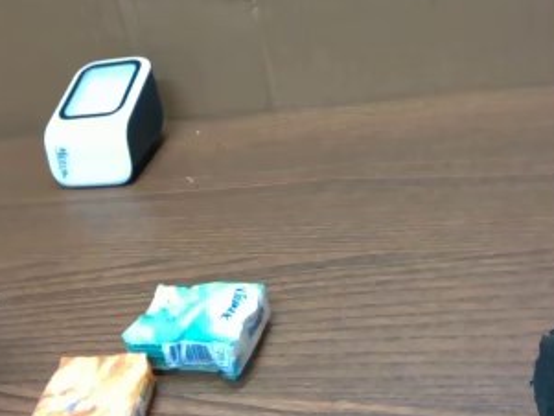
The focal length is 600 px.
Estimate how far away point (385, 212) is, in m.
0.45
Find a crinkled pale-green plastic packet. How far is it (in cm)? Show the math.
Pixel: (197, 330)
Opposite edges: (132, 324), (262, 332)
Span in the image = √((262 - 132)² + (332 - 324)²) = 130 px
Actual span ≈ 7.5 cm
Distance from the camera = focal length · actual span / span in the image = 600 · 7.5 / 130 = 34.6 cm
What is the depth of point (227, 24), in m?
0.64
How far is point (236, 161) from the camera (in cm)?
57.6
